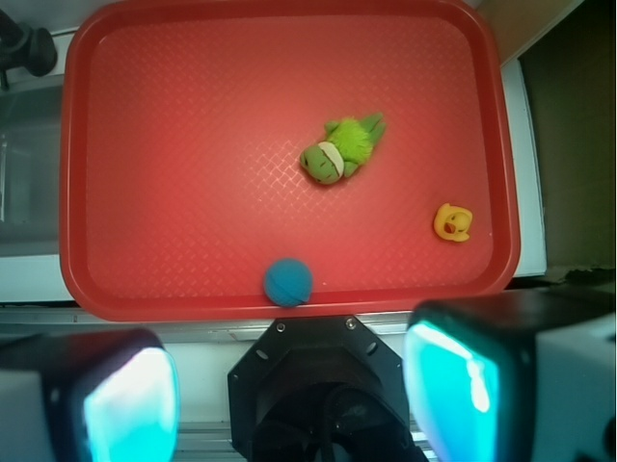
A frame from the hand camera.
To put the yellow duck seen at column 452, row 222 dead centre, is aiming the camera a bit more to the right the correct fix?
Yes
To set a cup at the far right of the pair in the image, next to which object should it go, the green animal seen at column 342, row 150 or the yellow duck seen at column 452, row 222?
The yellow duck
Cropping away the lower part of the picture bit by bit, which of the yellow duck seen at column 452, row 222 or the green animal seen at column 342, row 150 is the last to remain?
The green animal
